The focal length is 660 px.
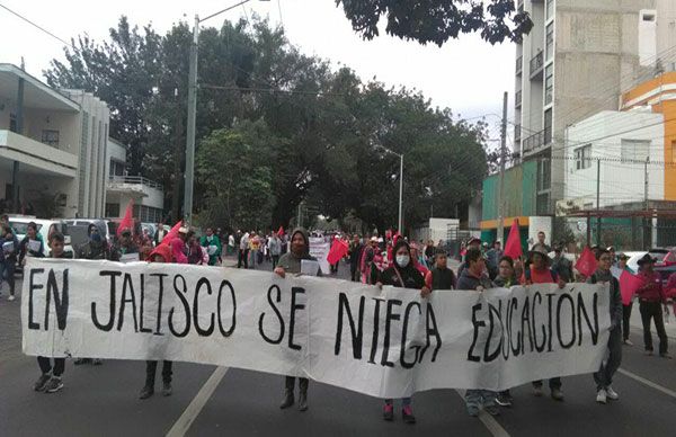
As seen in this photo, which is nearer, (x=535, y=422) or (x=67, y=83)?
(x=535, y=422)

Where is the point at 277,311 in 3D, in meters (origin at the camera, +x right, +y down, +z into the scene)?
(-0.58, 0.90, 6.44)

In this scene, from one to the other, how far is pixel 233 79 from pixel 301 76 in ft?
18.0

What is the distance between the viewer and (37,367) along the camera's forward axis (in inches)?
315

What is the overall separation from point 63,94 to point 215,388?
35932 millimetres

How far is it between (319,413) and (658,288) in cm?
677

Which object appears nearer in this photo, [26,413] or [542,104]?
[26,413]

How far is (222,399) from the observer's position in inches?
263

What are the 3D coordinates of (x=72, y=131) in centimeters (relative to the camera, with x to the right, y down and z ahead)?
(-1600, -527, 4009)

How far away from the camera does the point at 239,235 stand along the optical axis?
114 ft

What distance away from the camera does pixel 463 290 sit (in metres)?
6.73

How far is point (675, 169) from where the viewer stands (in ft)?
109

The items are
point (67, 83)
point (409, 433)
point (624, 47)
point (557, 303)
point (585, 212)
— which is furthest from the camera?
point (67, 83)

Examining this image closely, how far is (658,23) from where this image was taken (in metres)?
42.3

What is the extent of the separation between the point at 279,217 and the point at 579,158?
99.1ft

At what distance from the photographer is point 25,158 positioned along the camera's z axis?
31.9 meters

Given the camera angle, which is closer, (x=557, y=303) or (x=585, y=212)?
(x=557, y=303)

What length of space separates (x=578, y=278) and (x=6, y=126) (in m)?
35.6

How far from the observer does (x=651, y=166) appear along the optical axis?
34156 millimetres

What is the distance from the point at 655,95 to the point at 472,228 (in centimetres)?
2412

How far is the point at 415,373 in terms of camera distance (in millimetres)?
6012

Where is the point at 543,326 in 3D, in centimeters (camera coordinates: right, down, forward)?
(215, 113, 696)

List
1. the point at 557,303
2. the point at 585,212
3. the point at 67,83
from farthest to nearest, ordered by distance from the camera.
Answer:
1. the point at 67,83
2. the point at 585,212
3. the point at 557,303
